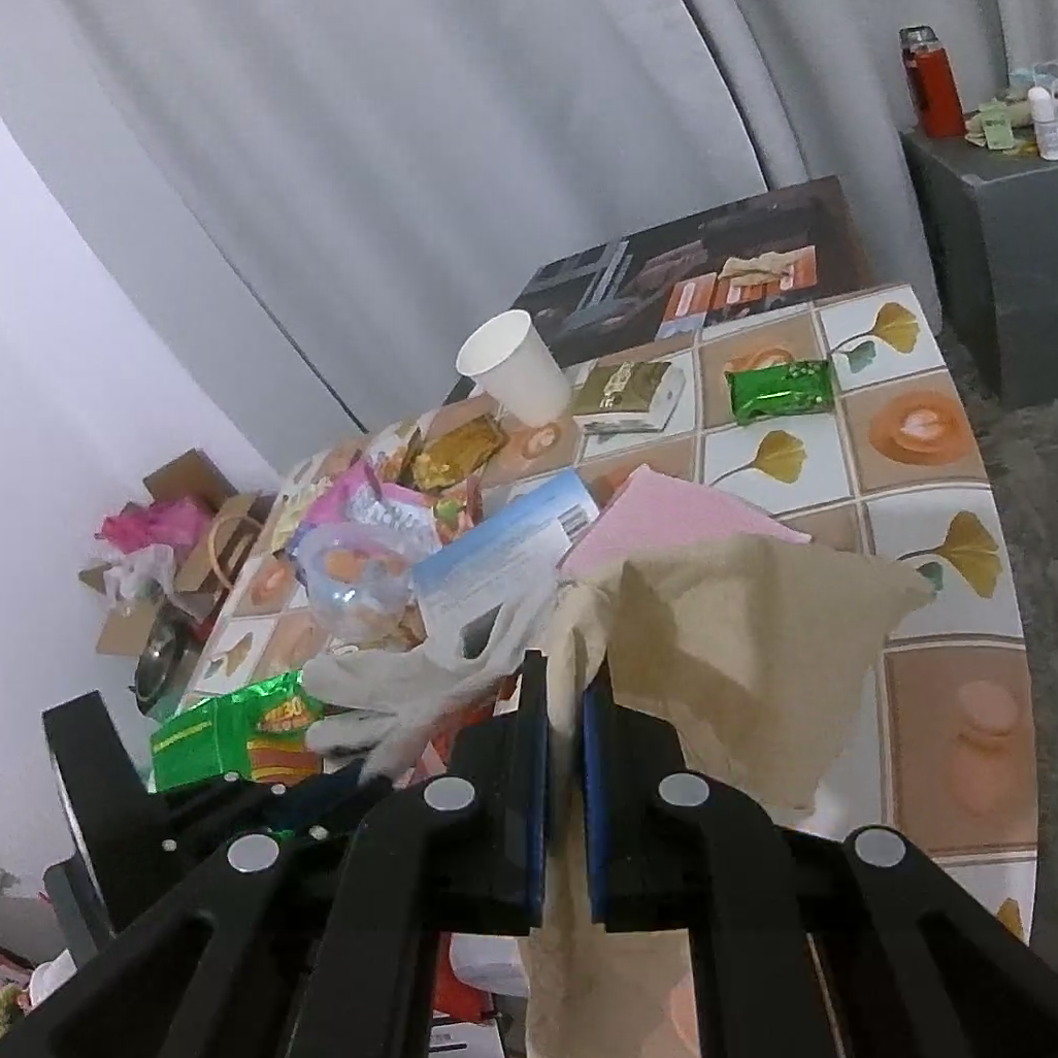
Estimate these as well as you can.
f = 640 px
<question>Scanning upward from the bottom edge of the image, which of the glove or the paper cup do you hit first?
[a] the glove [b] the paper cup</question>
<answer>a</answer>
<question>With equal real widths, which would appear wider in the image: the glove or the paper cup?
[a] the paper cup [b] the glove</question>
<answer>b</answer>
